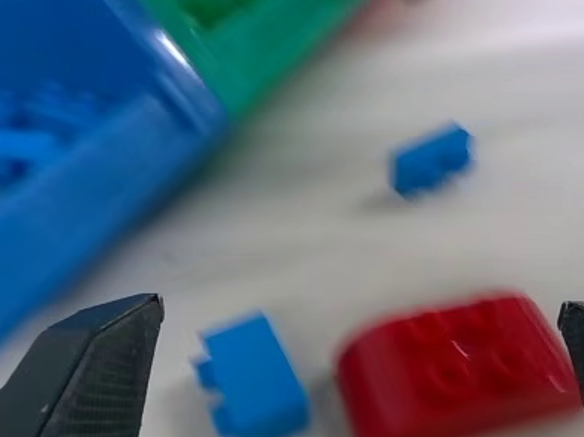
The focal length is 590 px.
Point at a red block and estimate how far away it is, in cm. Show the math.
Pixel: (443, 376)
Endpoints: (436, 308), (472, 435)
Size in pixels = √((472 - 436)² + (435 - 308)²) = 132 px
Actual size ≈ 3.3 cm
Distance = focal length × actual size / size in pixels = 590 × 3.3 / 132 = 14.8 cm
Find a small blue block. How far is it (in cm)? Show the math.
Pixel: (264, 407)
Endpoints: (220, 396), (292, 369)
Size in pixels = √((292 - 220)² + (396 - 369)²) = 77 px
Actual size ≈ 1.9 cm
Distance = focal length × actual size / size in pixels = 590 × 1.9 / 77 = 14.6 cm
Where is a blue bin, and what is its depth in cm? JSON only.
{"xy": [24, 114], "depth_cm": 22.4}
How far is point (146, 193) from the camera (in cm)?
18.5
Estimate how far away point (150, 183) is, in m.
0.19
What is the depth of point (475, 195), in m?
0.21
